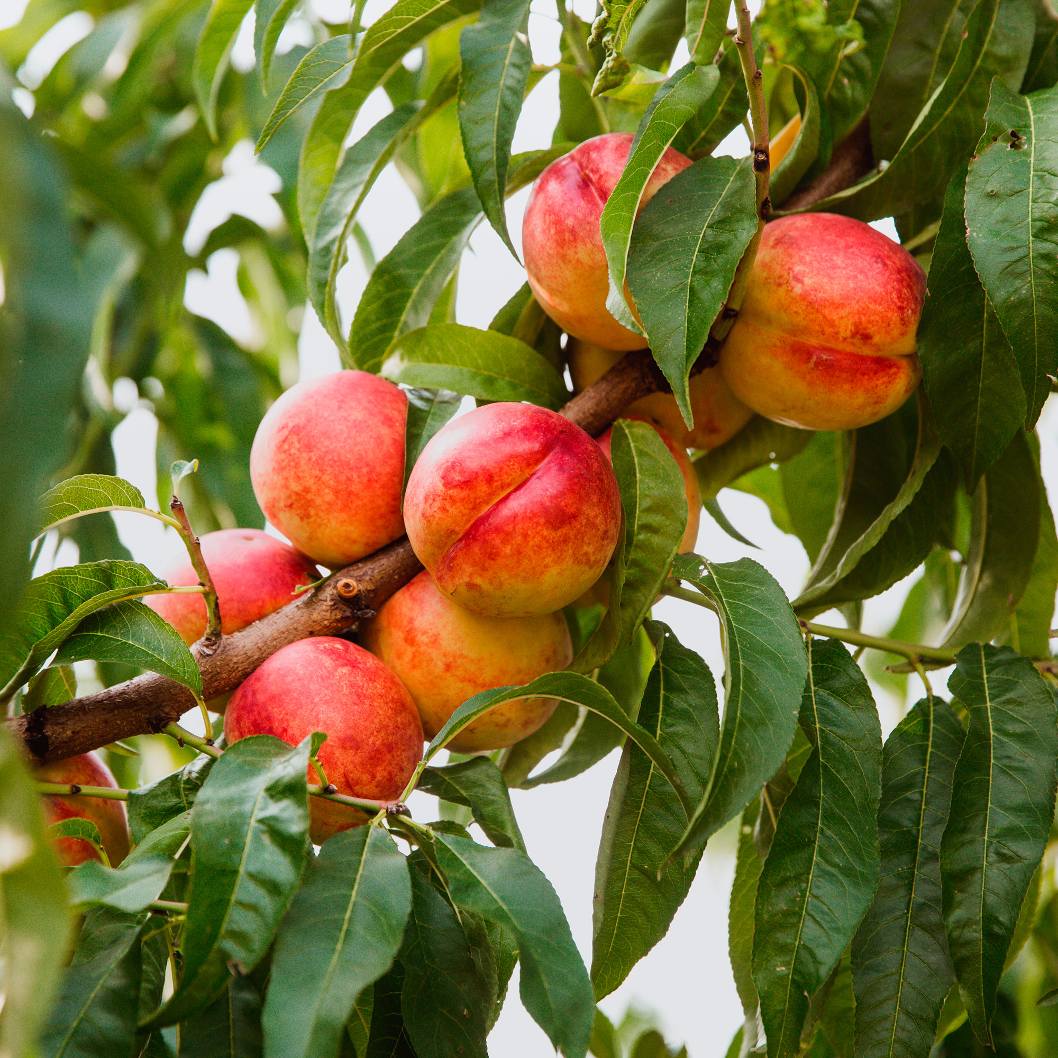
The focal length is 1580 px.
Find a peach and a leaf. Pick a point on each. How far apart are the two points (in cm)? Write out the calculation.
Peach: at (825, 325), depth ≈ 51.9 cm
Leaf: at (651, 814), depth ≈ 49.6 cm
Difference across the image ≈ 16.8 cm
Depth difference = 51.9 − 49.6 = 2.3 cm
Distance = √(difference across the image² + depth difference²) = √(16.8² + 2.3²) = 17.0 cm
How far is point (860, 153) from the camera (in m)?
0.60
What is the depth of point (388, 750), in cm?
49.7
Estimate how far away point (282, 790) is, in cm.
42.5
